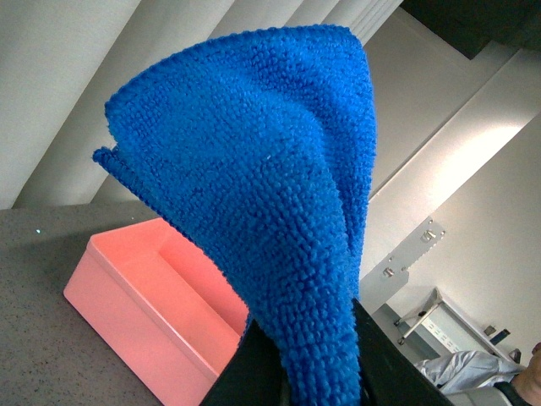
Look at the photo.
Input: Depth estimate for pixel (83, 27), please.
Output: Looks like 15.0 in.
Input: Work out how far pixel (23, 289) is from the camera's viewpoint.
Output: 16.8 in from the camera.
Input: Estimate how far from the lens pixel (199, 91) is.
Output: It's 3.6 in away.
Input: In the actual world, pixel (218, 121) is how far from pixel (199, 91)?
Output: Best guess: 0.4 in.
